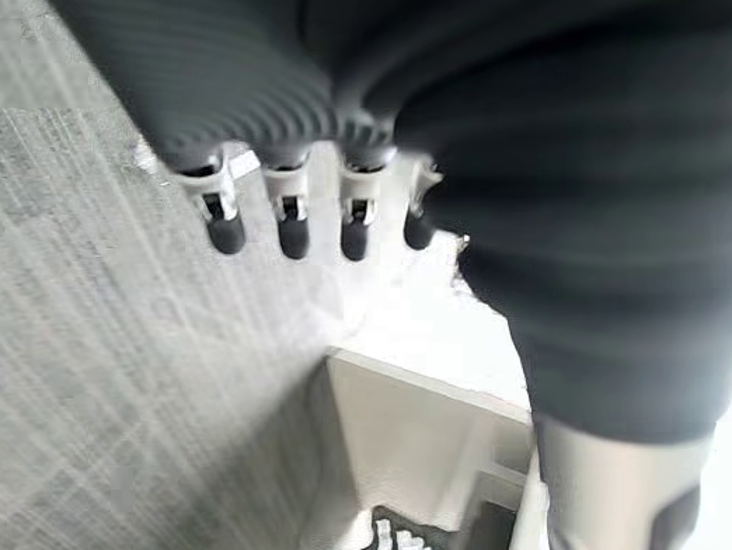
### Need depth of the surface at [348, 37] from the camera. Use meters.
0.064

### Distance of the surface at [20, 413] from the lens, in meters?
0.632

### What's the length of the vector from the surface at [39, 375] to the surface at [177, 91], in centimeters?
73.5

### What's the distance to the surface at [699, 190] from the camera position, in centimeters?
5.0

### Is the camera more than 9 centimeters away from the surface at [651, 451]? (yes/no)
No.

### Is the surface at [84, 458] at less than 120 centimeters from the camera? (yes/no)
Yes.

